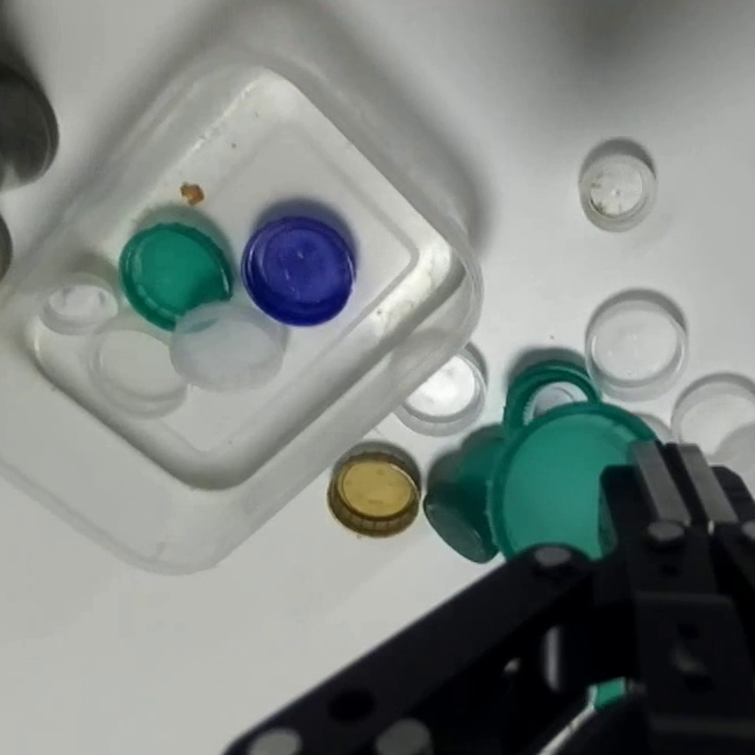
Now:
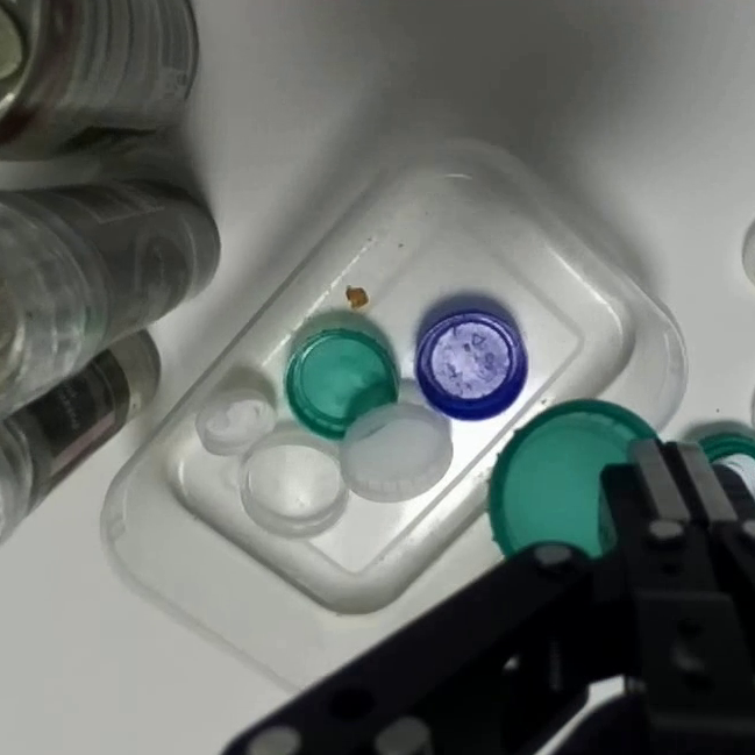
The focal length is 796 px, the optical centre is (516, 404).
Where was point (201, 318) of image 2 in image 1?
[49, 197]
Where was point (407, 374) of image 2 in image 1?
[242, 274]
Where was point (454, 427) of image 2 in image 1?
[290, 331]
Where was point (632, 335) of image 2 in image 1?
[458, 259]
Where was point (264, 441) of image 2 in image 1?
[110, 324]
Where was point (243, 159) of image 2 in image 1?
[74, 46]
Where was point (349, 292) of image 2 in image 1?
[184, 188]
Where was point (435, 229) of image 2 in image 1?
[267, 133]
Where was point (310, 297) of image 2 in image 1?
[145, 189]
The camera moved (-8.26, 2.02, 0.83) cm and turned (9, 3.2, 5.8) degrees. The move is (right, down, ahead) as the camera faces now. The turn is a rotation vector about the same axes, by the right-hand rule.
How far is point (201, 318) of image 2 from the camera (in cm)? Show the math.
Same point in image 1: (49, 197)
Lens distortion: small
Without the rotation = (49, 197) rotated by (-9, -3.2, -5.8) degrees = (-13, 372)
Shift in x = -13 - 201 = -214 px
Pixels from centre = -13 - 516 = -529 px
Depth = (focal length · move right - pixels from centre · move ahead) / shift = (796 · (-8.26) - (-529) · 0.83) / (-214) = (-6574.96 - (-439.07)) / (-214) = -6135.89 / (-214) = 28.7 cm
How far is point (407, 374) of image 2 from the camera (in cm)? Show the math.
Same point in image 1: (242, 274)
Lens distortion: small
Without the rotation = (242, 274) rotated by (-9, -3.2, -5.8) degrees = (189, 429)
Shift in x = 189 - 407 = -218 px
Pixels from centre = 189 - 516 = -327 px
Depth = (focal length · move right - pixels from centre · move ahead) / shift = (796 · (-8.26) - (-327) · 0.83) / (-218) = (-6574.96 - (-271.41)) / (-218) = -6303.55 / (-218) = 28.9 cm
